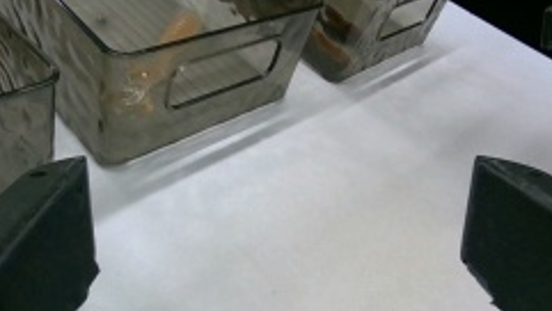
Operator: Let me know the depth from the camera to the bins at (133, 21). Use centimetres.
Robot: 37.2 cm
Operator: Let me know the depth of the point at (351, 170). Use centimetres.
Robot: 32.4 cm
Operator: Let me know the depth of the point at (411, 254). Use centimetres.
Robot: 28.7 cm
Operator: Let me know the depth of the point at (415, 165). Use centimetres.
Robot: 34.7 cm
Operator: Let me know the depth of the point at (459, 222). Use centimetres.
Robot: 31.8 cm
